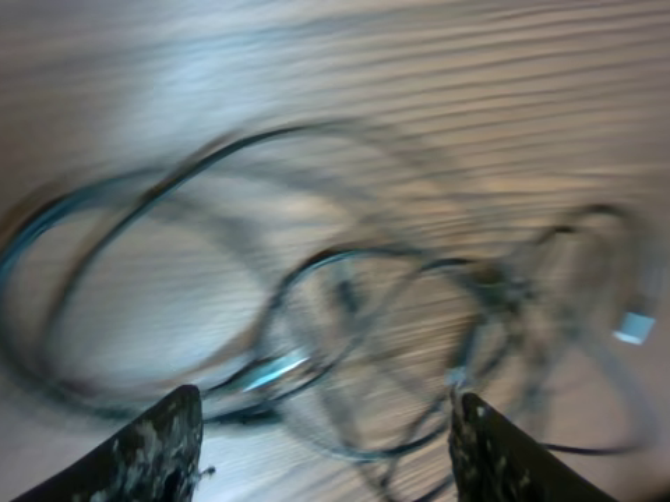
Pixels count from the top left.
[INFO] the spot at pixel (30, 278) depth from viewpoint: 7in
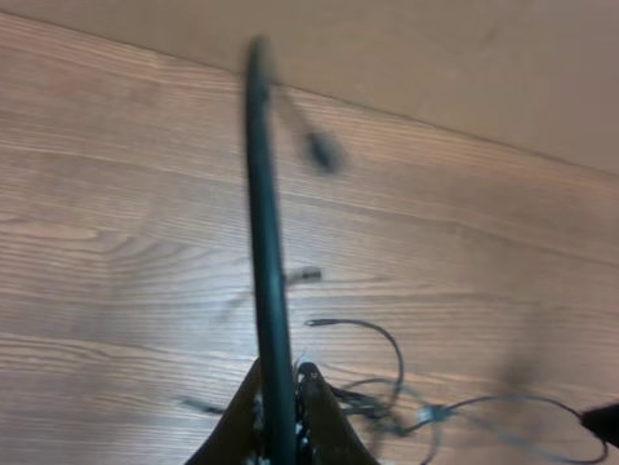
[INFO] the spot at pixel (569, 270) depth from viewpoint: 27in
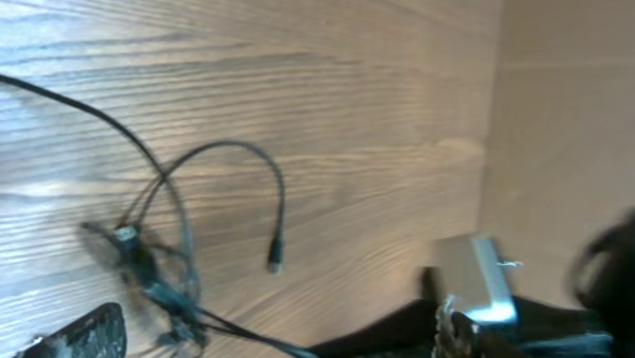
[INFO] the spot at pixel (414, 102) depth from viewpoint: 26in
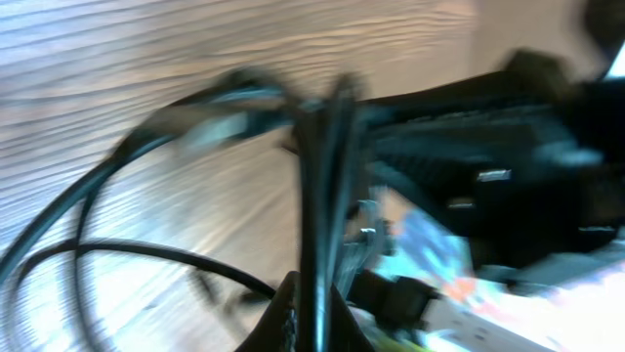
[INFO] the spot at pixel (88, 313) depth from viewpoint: 10in
